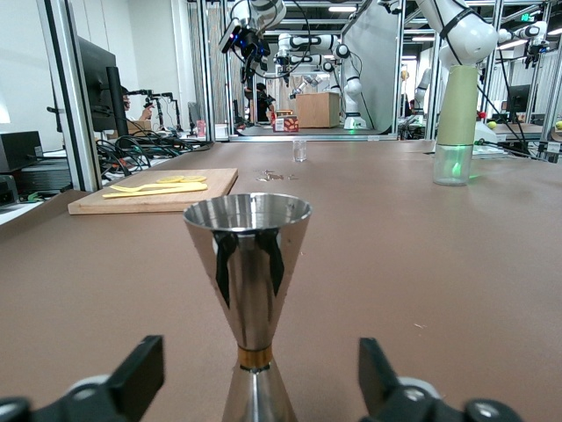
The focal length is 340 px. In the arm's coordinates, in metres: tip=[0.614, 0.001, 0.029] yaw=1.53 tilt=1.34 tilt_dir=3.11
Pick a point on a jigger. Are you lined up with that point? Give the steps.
Jigger: at (248, 265)
Spot straight below the gripper: (267, 409)
Offset right in the image ~ -0.001 m
Offset up in the image ~ -0.020 m (measured in the arm's xy plane; from this camera angle, the point appears above the landing spot)
Image right, in the arm's axes = (cos(yaw), sin(yaw)) = (cos(1.53), sin(1.53)) = (0.041, 0.999)
Image up, in the arm's axes = (-sin(yaw), cos(yaw)) = (-0.999, 0.041)
Move = offset right * image right + offset up * image up = -0.001 * (0.041, 0.999) + (-0.020) * (-0.999, 0.041) = (0.020, -0.002) m
New position = tip + move = (0.614, 0.001) + (0.020, -0.002) = (0.634, -0.001) m
Distance to move = sqrt(0.020**2 + (-0.002)**2) = 0.02010 m
Lined up (within 0.02 m)? 0.02010 >= 0.02, so no
